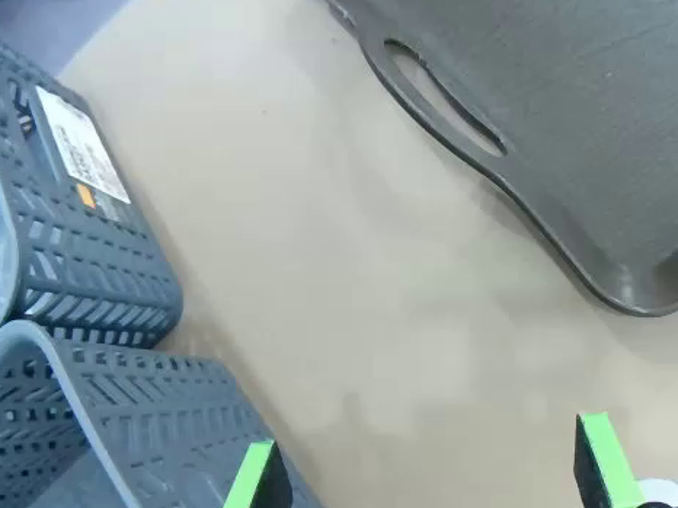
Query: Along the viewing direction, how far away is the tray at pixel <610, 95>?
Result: roughly 23.1 cm
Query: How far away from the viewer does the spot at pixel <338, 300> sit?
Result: roughly 26.0 cm
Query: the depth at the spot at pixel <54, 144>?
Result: roughly 24.5 cm
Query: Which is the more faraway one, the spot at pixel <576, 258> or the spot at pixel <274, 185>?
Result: the spot at pixel <274, 185>
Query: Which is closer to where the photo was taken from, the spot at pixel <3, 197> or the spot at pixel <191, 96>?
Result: the spot at pixel <3, 197>
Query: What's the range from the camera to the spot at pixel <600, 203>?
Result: roughly 22.5 cm
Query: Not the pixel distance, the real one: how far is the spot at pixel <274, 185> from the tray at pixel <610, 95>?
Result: roughly 18.1 cm
